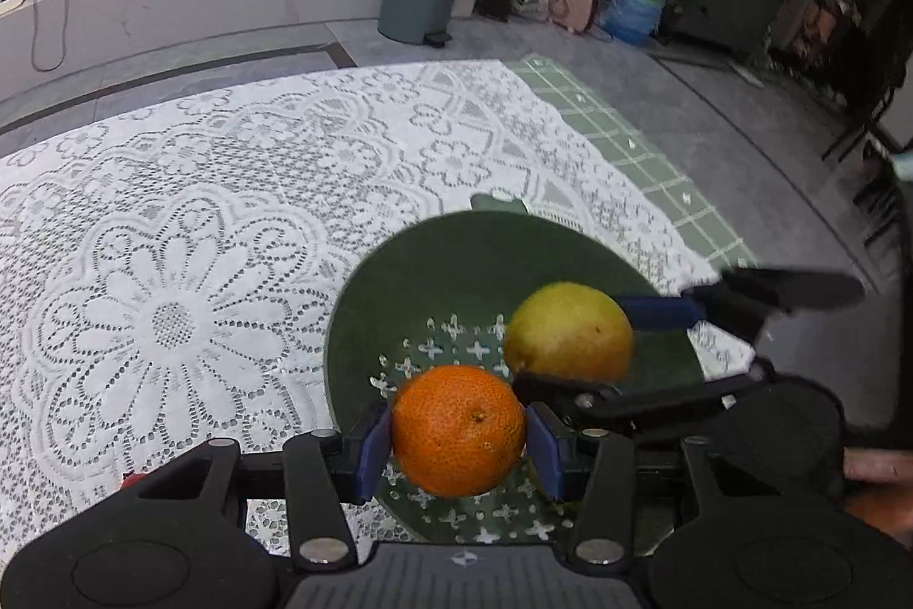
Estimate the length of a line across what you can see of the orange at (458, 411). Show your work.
Real size ≈ 4.2 cm
Opposite edges: (458, 365), (458, 497)
Size in pixels = 497 - 365 = 132 px
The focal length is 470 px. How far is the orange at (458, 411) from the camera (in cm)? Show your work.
Distance from the camera = focal length × real size / size in pixels = 470 × 4.2 / 132 = 15.0 cm
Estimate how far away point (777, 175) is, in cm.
166.2
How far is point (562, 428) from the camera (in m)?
0.12
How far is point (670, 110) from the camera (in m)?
1.67
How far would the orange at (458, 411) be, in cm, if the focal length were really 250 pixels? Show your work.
Distance from the camera = focal length × real size / size in pixels = 250 × 4.2 / 132 = 8.0 cm
